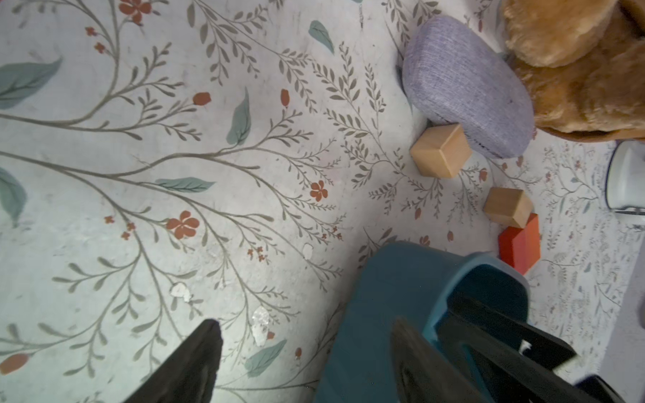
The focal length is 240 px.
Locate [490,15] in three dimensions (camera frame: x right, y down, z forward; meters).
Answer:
(0.157, -0.163, 0.228)

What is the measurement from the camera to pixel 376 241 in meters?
0.204

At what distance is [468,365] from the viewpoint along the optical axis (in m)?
0.146

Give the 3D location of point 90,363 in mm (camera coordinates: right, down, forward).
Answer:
(-125, 82, 124)

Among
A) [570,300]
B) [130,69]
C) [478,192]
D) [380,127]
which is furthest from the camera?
[570,300]

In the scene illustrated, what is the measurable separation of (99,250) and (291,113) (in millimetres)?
128

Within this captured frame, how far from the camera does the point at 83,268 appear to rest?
0.117m

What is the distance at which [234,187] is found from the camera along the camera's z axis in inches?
5.73

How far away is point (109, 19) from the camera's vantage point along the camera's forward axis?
108 mm

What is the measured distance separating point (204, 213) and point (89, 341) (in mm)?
85

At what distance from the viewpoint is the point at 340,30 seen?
0.163 meters

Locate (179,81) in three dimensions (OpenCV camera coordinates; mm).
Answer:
(-78, -61, 125)

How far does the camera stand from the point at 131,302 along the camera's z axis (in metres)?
0.129

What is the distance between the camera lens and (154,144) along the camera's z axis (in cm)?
12.4

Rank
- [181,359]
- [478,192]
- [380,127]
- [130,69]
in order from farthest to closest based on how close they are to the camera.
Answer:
[478,192], [380,127], [130,69], [181,359]

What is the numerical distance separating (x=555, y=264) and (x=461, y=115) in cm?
30.3

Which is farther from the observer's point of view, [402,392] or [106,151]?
[106,151]

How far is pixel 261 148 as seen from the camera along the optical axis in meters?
0.149

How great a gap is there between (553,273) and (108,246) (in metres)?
0.490

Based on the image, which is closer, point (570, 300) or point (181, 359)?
point (181, 359)

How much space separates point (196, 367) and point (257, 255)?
0.095m

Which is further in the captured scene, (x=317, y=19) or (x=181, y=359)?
(x=317, y=19)

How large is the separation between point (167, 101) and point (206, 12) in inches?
1.99
